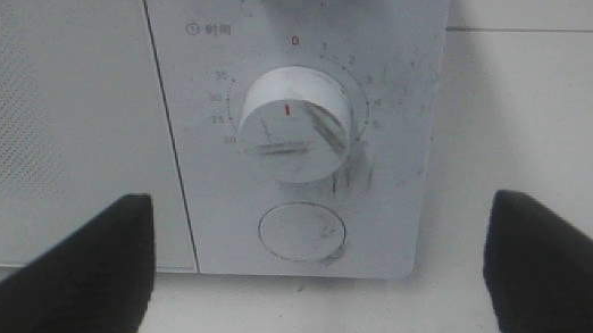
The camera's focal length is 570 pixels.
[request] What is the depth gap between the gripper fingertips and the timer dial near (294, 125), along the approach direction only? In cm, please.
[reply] About 6.1 cm
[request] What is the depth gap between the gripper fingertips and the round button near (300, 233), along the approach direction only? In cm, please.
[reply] About 9.4 cm
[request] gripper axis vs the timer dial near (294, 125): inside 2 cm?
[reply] Yes
